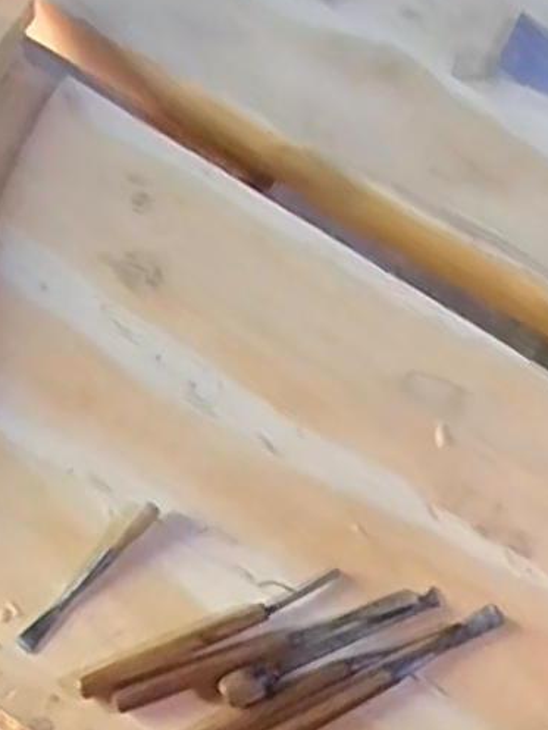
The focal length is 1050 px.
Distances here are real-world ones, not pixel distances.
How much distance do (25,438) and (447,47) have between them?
0.588m

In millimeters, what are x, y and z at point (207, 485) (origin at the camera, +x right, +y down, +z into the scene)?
(-58, 106, 913)

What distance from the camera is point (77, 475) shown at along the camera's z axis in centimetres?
92.6

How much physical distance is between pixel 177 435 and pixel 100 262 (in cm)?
20.3

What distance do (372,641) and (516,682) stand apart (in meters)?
0.119

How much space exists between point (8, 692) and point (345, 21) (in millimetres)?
758

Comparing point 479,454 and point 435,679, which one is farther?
point 479,454

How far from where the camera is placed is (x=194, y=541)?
88.2cm

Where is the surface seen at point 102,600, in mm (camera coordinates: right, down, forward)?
(-145, 198, 867)

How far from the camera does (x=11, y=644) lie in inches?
33.77

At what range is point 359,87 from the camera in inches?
44.34

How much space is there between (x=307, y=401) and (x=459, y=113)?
1.164 ft

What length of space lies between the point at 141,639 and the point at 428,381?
1.097ft

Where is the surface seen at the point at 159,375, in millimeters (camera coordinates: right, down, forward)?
(-105, 12, 978)

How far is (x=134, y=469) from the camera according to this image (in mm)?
925

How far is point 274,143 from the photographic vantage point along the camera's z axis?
1142 millimetres

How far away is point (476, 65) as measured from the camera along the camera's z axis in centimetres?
112.4

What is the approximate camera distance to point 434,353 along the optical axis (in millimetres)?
938

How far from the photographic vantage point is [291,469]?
91.3 centimetres
